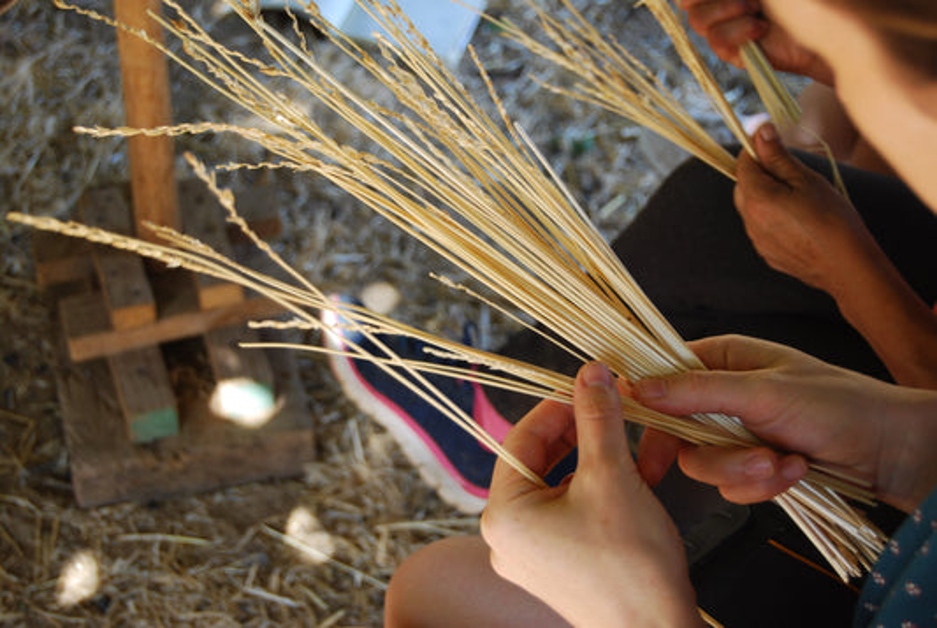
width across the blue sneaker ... 0.3ft
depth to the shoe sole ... 4.1ft
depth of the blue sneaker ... 4.0ft
